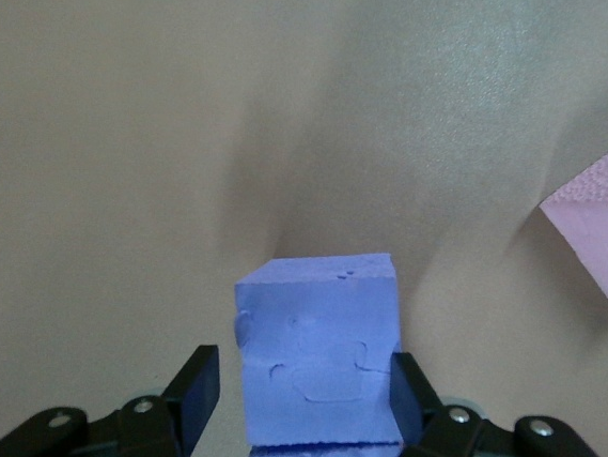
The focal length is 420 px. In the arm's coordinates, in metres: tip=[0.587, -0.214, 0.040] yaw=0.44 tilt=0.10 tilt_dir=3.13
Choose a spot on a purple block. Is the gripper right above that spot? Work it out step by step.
Purple block: pixel (317, 321)
Where the gripper would land: (305, 378)
Offset right in the picture ≈ 0.007 m
Offset up in the picture ≈ 0.027 m
Picture right, in the arm's axes = (cos(yaw), sin(yaw)) = (cos(0.44), sin(0.44)) = (0.905, 0.426)
Picture up, in the arm's axes = (-sin(yaw), cos(yaw)) = (-0.426, 0.905)
Move = offset right × picture right + offset up × picture up = 0.007 × (0.905, 0.426) + 0.027 × (-0.426, 0.905) = (-0.005, 0.027) m
New position = tip + move = (0.587, -0.214) + (-0.005, 0.027) = (0.582, -0.187) m
Distance to move = √((-0.005)² + 0.027²) = 0.027 m
Lined up (within 0.02 m)? 0.027 ≥ 0.02, so no
